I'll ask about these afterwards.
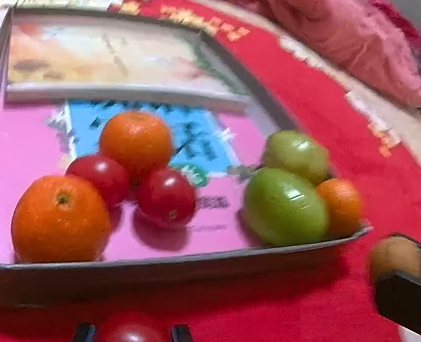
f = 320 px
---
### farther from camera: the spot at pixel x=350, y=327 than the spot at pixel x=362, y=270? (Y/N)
N

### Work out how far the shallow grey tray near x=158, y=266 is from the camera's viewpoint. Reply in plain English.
I'd estimate 11.4 centimetres.

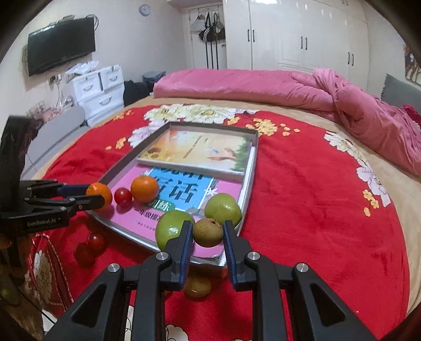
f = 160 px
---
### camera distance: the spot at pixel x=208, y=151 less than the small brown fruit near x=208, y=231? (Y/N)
N

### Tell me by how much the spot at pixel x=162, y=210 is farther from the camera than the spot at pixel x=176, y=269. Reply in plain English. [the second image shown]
About 14.2 centimetres.

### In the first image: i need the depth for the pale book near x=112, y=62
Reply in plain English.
About 25.6 centimetres from the camera.

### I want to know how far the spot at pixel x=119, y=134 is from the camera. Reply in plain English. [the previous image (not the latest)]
Depth: 15.6 centimetres.

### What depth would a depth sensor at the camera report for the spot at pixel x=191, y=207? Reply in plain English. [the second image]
The spot at pixel x=191, y=207 sits about 21.7 centimetres away.

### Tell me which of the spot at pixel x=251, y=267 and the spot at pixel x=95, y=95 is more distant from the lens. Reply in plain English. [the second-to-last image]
Looks like the spot at pixel x=95, y=95.

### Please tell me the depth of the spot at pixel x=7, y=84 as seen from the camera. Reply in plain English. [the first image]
Estimated at 18.1 centimetres.

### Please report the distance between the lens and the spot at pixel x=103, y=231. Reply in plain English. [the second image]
18.8 centimetres, roughly.

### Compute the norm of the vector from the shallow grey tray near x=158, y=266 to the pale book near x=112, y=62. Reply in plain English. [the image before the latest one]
The distance is about 20.2 centimetres.

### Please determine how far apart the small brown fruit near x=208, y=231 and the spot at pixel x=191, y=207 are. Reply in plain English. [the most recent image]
They're about 11.4 centimetres apart.

